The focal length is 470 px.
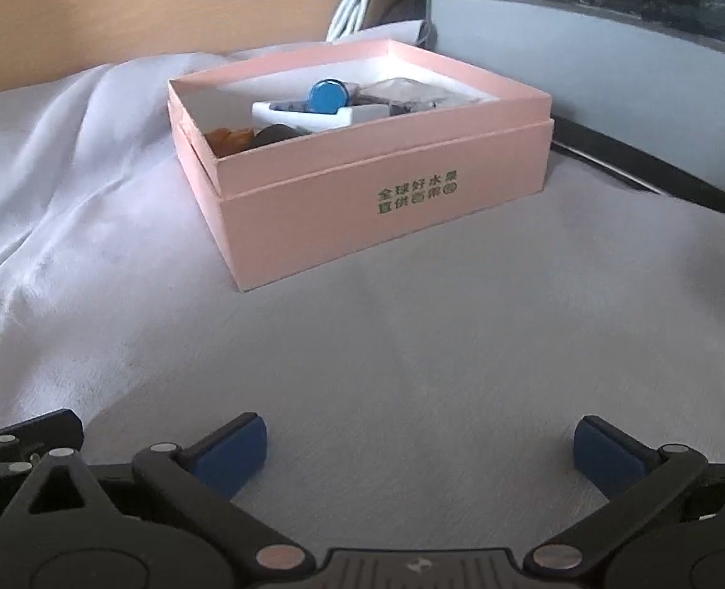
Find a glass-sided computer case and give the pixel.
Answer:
(614, 26)

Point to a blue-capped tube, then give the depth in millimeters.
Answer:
(327, 97), 259 millimeters

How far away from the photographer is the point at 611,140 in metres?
0.27

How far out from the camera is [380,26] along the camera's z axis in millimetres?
391

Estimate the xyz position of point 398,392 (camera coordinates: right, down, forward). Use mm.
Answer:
(13, 35, 167)

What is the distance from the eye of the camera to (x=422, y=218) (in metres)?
0.25

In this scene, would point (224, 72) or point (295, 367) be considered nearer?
point (295, 367)

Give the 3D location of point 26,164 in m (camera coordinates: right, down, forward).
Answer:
(-0.265, -0.102, 0.288)

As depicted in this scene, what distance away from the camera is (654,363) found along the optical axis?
16.4 cm

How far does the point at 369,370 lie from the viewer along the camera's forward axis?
0.18 meters

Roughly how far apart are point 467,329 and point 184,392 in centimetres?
11.7

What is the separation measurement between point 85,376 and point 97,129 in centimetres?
23.5

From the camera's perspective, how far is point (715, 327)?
17.3 cm

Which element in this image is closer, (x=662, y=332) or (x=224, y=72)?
(x=662, y=332)

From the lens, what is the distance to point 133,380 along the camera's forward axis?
180mm

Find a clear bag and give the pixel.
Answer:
(406, 94)

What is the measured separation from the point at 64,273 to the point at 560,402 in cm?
27.0

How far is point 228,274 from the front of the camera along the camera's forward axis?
0.23 metres

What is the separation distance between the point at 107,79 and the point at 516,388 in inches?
14.71

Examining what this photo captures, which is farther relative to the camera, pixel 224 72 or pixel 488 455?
pixel 224 72
